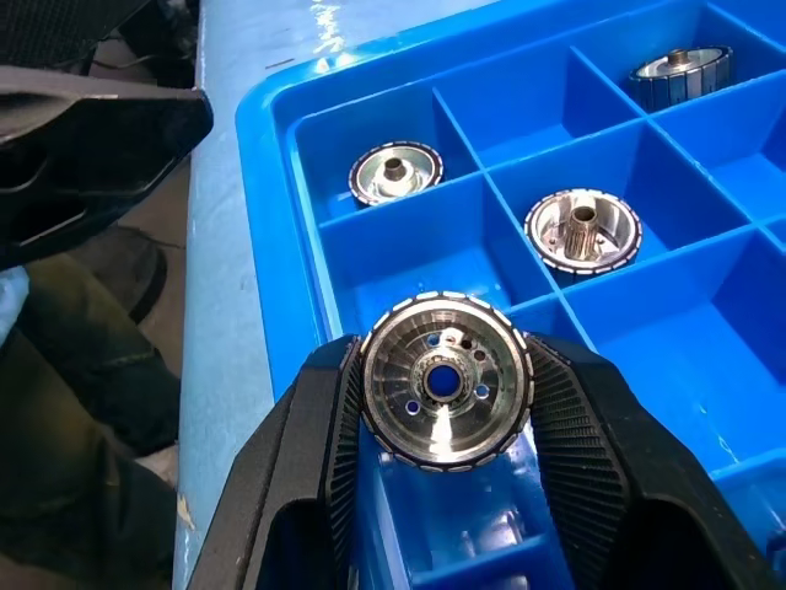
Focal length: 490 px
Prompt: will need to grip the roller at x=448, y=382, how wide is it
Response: My estimate is 3.3 cm.

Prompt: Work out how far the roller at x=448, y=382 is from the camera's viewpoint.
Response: Somewhere near 9.8 cm.

